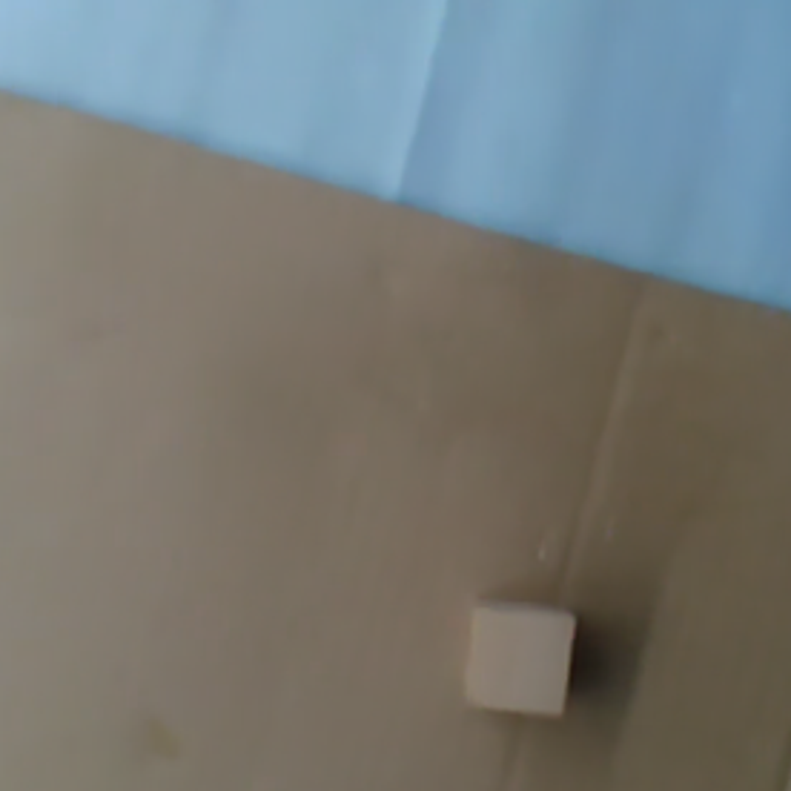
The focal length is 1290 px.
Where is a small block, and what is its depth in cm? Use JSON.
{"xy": [517, 680], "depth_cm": 38.9}
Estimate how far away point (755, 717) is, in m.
0.415
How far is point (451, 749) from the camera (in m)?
0.416
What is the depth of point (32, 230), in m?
0.415
